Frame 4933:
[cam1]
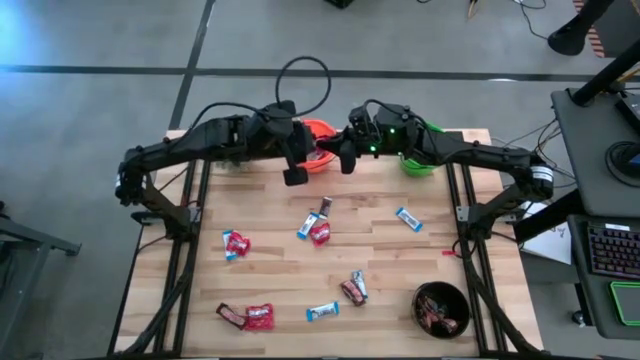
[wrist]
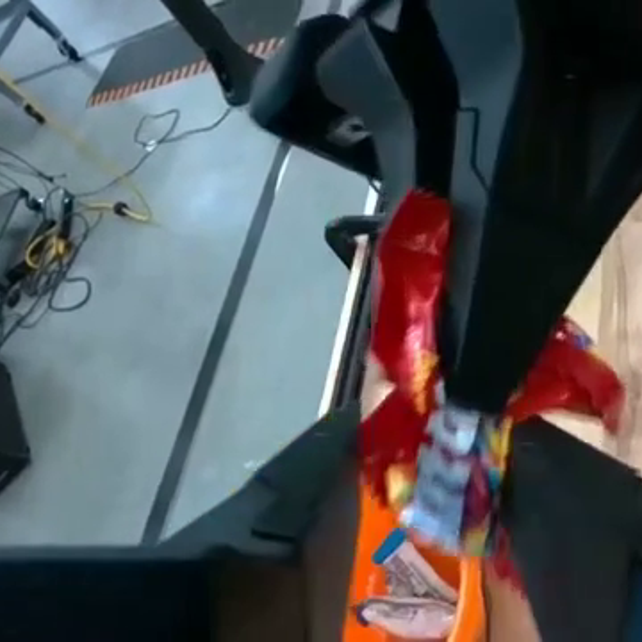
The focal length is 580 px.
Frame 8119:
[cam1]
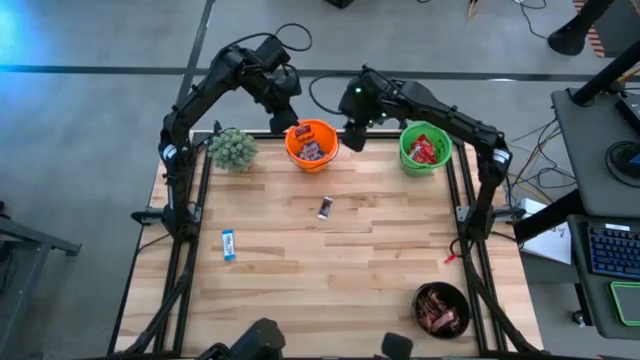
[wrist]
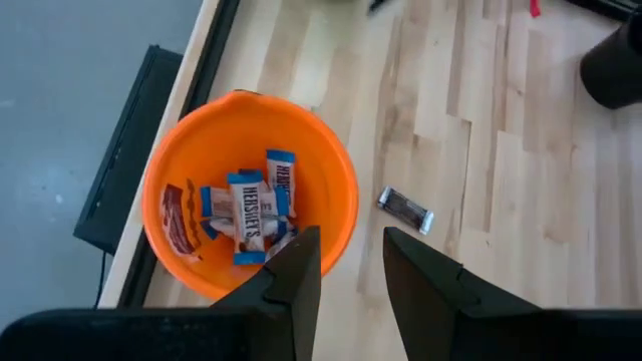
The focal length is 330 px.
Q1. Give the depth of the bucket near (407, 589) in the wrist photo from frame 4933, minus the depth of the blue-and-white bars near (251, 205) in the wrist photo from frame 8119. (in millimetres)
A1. 91 mm

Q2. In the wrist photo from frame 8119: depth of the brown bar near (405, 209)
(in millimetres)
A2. ~421 mm

